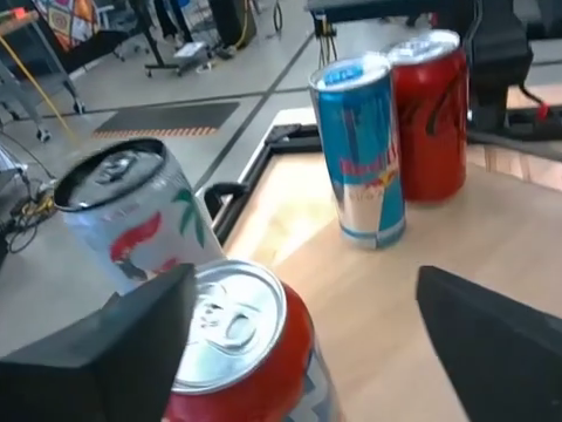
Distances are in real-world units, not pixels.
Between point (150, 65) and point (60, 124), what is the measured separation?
49.46 inches

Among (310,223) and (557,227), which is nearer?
(557,227)

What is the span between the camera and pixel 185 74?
3899 millimetres

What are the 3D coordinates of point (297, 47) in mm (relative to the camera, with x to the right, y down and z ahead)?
(160, -1572, 3655)

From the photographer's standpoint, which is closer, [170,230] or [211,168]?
[170,230]

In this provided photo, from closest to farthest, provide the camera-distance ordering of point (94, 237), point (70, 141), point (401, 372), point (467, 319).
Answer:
point (467, 319) < point (94, 237) < point (401, 372) < point (70, 141)

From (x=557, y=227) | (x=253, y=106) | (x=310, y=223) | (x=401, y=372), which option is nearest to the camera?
(x=401, y=372)

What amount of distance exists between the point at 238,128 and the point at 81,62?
314.3 cm

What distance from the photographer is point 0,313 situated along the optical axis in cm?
188.2

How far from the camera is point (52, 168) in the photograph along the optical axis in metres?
3.002

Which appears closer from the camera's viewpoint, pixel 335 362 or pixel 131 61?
pixel 335 362

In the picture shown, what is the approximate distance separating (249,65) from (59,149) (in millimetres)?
1883

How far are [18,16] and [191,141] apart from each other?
2.117 metres

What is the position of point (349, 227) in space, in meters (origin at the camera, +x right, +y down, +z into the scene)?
(0.052, 0.013, 0.294)

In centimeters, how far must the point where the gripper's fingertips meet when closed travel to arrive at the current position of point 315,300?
17.3

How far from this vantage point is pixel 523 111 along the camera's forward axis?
585 millimetres

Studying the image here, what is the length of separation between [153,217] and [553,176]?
1.787 feet

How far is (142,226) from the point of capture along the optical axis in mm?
154

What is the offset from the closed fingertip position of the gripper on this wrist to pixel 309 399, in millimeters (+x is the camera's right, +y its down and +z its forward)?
(3, 47, 25)

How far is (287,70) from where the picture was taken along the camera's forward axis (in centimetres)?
329.8

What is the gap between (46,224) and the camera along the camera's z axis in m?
2.426

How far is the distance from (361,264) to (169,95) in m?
3.629

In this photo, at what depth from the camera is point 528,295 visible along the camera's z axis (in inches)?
9.39

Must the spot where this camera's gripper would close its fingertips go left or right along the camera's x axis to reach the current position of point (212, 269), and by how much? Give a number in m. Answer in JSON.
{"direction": "left", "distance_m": 0.034}

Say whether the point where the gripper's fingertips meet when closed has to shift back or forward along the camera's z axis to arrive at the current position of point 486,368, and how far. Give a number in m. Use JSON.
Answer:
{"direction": "back", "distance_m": 0.032}

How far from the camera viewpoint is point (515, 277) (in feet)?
0.821

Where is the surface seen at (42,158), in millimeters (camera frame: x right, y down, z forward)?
(-2047, -448, 3189)
